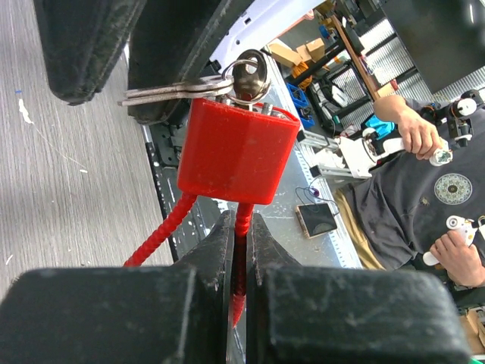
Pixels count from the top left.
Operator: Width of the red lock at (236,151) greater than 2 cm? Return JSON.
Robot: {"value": true}
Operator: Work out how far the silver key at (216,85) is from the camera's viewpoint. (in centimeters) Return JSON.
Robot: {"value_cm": 8.4}
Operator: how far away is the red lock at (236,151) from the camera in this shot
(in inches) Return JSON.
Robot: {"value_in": 3.5}
